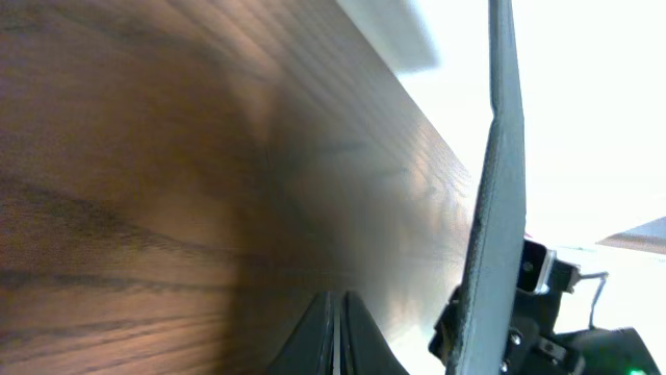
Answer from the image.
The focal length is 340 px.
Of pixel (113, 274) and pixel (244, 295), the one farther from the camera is pixel (244, 295).
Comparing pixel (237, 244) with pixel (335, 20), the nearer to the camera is pixel (237, 244).
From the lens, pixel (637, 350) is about 0.27 m away.
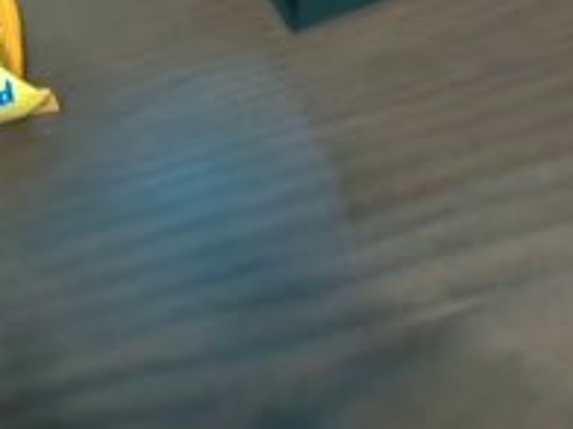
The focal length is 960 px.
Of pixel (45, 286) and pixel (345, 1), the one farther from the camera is pixel (345, 1).
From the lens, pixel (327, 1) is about 0.26 m away.
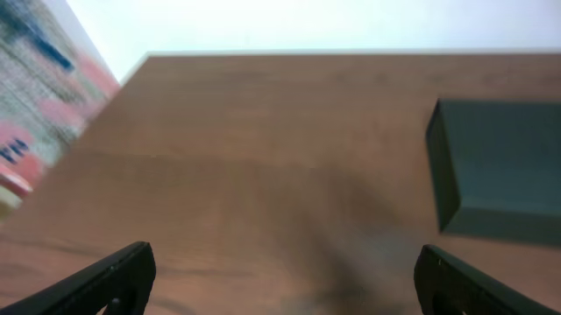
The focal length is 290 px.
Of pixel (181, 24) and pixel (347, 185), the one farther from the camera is pixel (181, 24).
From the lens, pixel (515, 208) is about 0.30 m away.
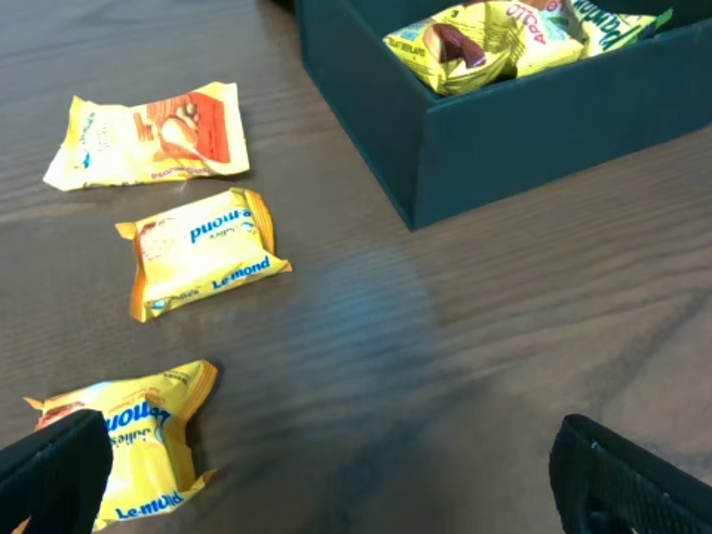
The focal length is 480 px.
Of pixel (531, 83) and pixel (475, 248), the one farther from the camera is pixel (475, 248).
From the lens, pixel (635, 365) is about 0.22 m away.
